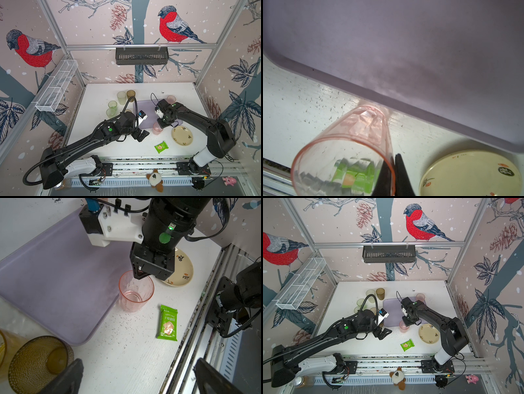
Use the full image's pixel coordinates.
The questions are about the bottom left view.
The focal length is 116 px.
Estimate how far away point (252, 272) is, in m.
0.275
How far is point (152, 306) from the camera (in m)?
0.328
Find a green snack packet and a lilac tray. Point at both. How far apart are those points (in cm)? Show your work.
Green snack packet: at (168, 323), depth ≈ 30.2 cm
Lilac tray: at (49, 275), depth ≈ 29.2 cm
Offset across the image ≈ 32.3 cm
Depth offset = 30.2 - 29.2 = 1.0 cm
Straight-line distance = sqrt(offset across the image^2 + depth offset^2) = sqrt(32.3^2 + 1.0^2) = 32.3 cm
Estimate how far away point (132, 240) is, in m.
0.166
